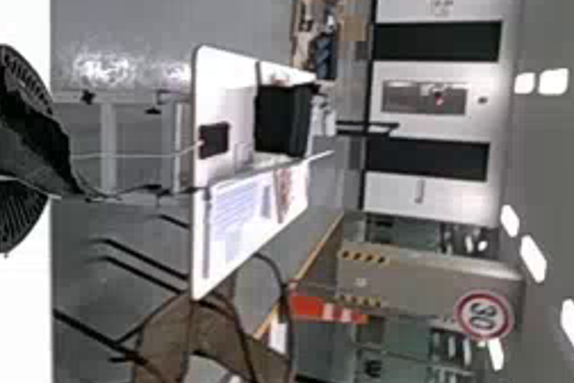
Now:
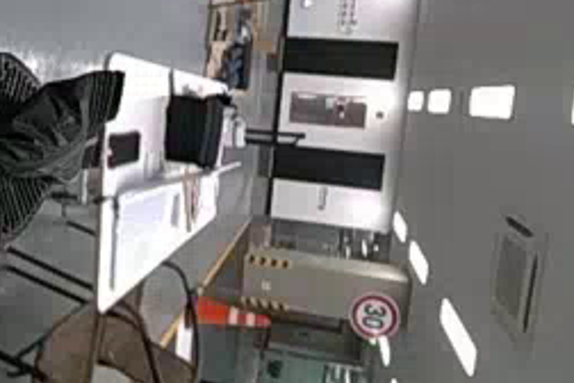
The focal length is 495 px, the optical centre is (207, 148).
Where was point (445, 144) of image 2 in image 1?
[561, 129]
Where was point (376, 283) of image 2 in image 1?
[485, 281]
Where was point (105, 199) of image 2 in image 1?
[197, 190]
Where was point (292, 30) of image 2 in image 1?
[382, 16]
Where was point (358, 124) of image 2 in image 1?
[458, 111]
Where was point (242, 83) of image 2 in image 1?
[330, 73]
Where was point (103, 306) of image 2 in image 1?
[198, 295]
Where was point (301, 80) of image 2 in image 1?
[393, 68]
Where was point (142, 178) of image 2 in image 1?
[232, 169]
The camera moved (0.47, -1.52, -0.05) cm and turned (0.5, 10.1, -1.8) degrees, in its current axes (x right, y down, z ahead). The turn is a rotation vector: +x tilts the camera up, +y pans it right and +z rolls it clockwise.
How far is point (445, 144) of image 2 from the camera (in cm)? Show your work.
In image 1: (561, 129)
Lens distortion: small
Without the rotation = (561, 129) rotated by (-0.5, -10.1, 1.8) degrees = (443, 144)
Shift in x = 443 - 445 = -2 px, too small to triangulate
Depth by eye ≈ 645.3 cm
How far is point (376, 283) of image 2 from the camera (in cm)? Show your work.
In image 1: (485, 281)
Lens distortion: small
Without the rotation = (485, 281) rotated by (-0.5, -10.1, 1.8) degrees = (376, 282)
Shift in y = 282 - 283 = -1 px, too small to triangulate
Depth by eye ≈ 758.3 cm
